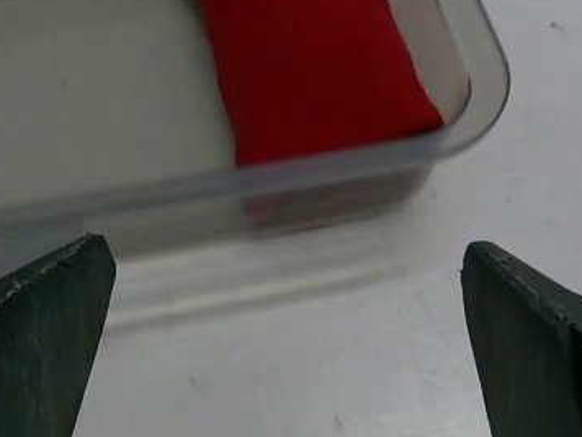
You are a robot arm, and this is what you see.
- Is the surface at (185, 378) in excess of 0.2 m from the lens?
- yes
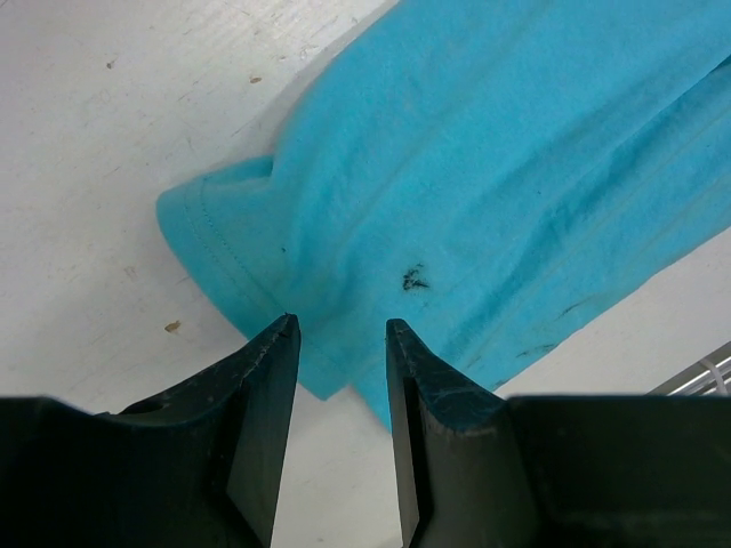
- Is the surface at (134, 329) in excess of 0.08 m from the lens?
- yes
